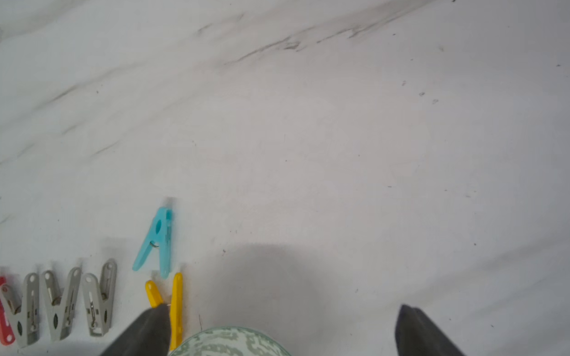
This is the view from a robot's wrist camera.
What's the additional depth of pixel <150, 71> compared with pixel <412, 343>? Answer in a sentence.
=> Pixel <150, 71> is farther by 8 in.
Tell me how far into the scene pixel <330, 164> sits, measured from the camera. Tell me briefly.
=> Depth: 11 in.
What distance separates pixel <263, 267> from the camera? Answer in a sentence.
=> The depth is 11 in.
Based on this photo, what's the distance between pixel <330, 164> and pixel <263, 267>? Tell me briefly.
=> Around 4 in, point to point.
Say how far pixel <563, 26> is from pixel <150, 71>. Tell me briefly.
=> Best guess: 16 in.
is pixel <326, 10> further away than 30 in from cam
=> No
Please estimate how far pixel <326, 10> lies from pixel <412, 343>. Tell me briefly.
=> Approximately 11 in.
